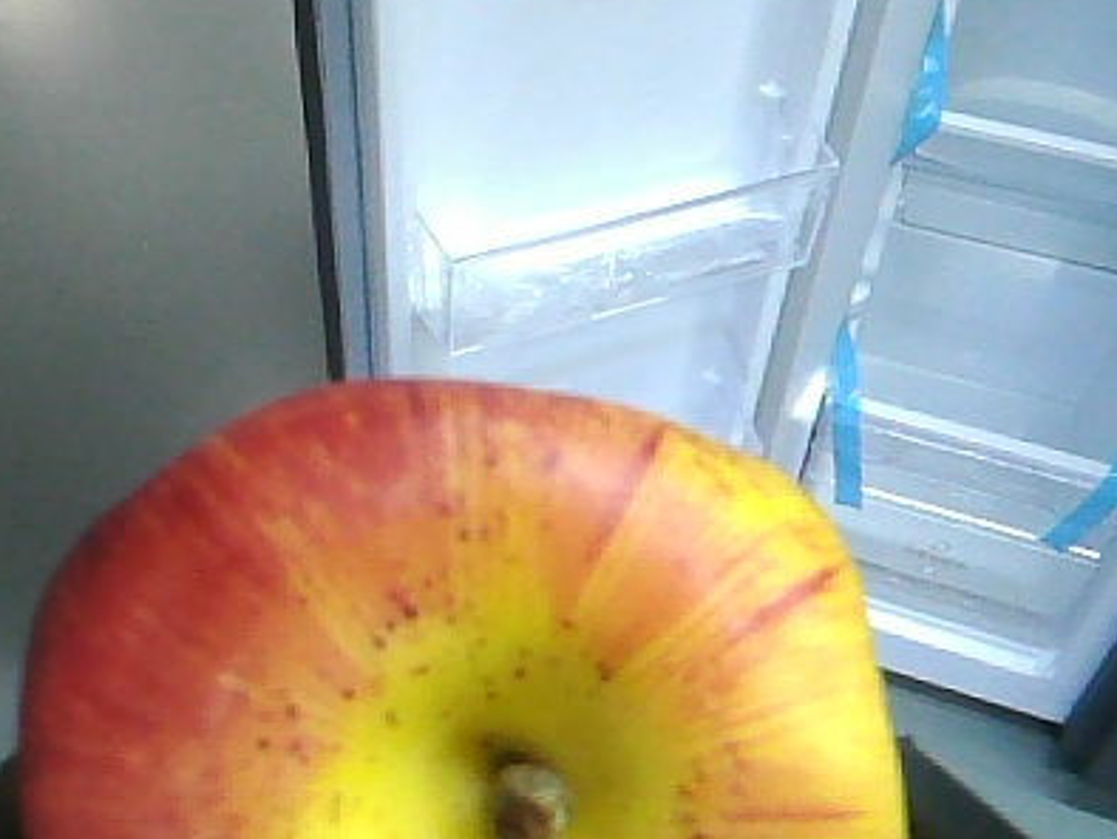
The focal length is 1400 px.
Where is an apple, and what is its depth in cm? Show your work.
Position in the image: (460, 763)
Opposite edges: (21, 793), (900, 793)
Apparent size = 900 - 21 = 879 px
True size ≈ 5.9 cm
Depth = focal length × true size / apparent size = 1400 × 5.9 / 879 = 9.4 cm
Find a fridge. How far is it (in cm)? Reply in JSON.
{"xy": [945, 171], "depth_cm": 154.6}
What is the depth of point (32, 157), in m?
2.114
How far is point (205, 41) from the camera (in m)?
2.323
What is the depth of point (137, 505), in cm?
10.3
